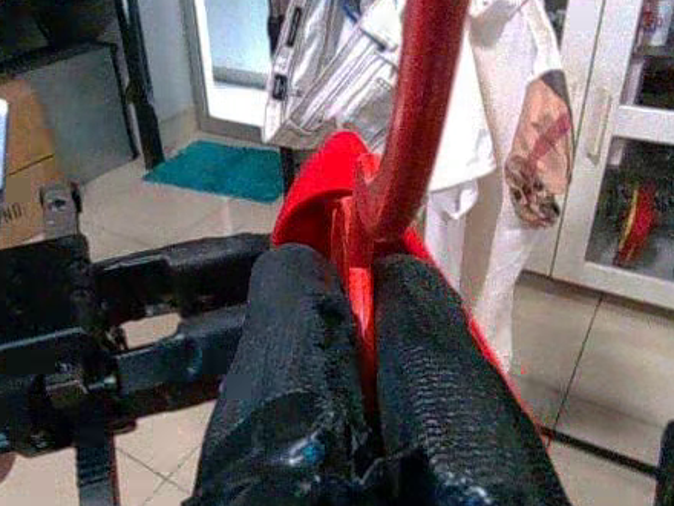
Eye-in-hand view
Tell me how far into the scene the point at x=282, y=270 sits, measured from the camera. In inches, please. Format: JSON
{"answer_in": 3.1}
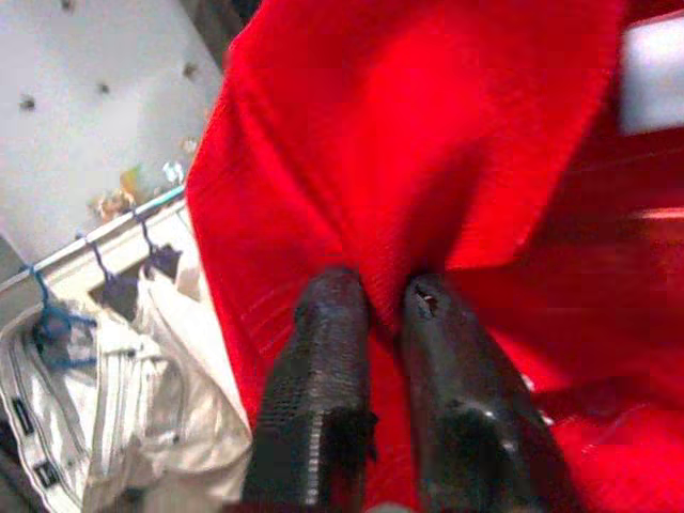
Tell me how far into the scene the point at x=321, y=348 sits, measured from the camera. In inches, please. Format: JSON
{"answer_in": 2.5}
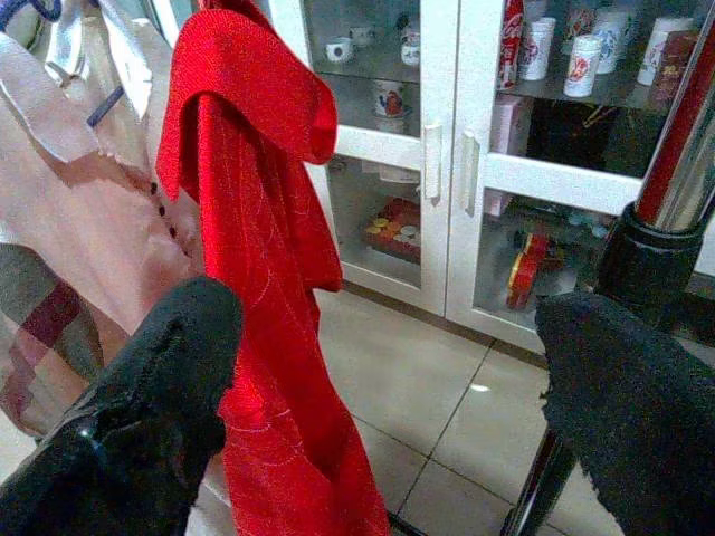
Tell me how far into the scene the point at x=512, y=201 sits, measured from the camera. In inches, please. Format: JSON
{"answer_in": 33.3}
